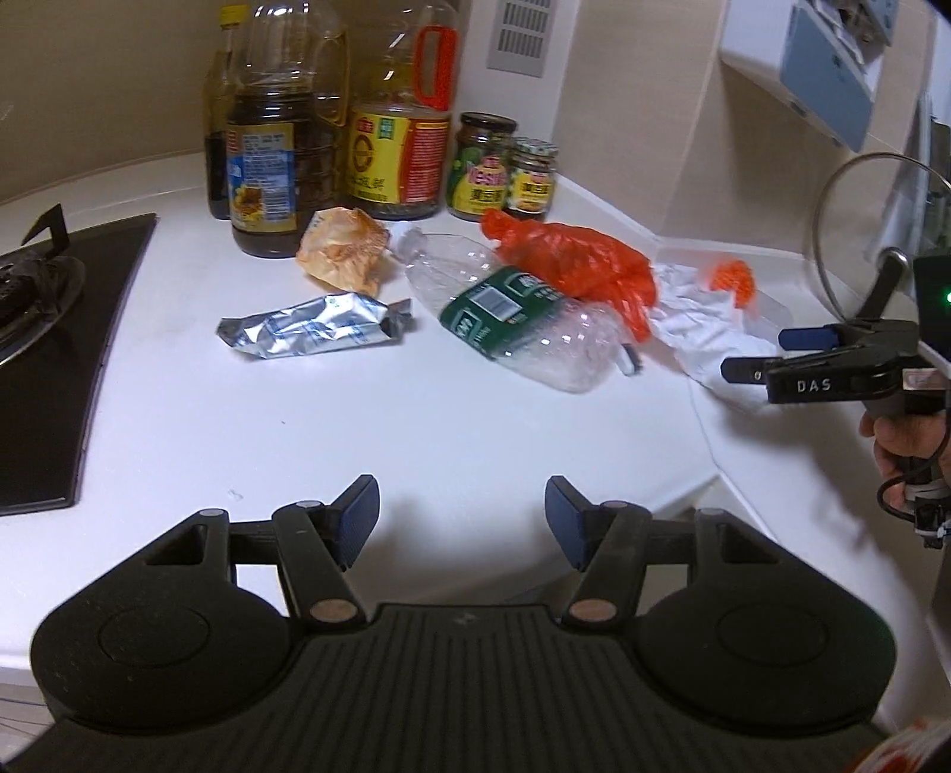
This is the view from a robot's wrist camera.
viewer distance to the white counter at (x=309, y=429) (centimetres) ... 23.6
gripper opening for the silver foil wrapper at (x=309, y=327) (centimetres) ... 3.6
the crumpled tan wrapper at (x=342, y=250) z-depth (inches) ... 12.7
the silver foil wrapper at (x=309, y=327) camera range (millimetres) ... 272
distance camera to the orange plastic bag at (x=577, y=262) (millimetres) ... 333
